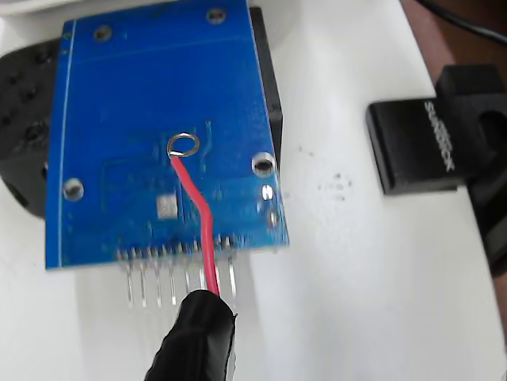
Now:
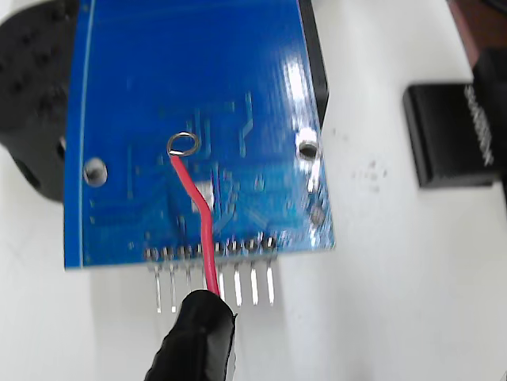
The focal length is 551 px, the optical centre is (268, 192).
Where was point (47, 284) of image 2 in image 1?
[37, 292]
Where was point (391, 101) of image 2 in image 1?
[355, 118]
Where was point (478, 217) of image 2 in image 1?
[441, 222]
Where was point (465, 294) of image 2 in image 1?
[431, 294]
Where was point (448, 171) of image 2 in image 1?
[409, 179]
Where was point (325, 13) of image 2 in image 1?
[293, 40]
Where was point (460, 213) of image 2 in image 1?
[423, 218]
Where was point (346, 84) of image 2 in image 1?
[313, 104]
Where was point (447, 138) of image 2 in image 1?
[408, 149]
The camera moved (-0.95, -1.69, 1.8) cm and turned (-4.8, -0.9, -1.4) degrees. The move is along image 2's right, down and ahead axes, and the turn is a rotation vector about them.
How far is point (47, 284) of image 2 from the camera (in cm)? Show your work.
Same point in image 1: (37, 292)
Lens distortion: too large to triangulate
Depth by eye ≈ 23.7 cm
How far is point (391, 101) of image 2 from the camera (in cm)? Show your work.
Same point in image 1: (355, 118)
Lens distortion: too large to triangulate
Depth by eye ≈ 26.7 cm
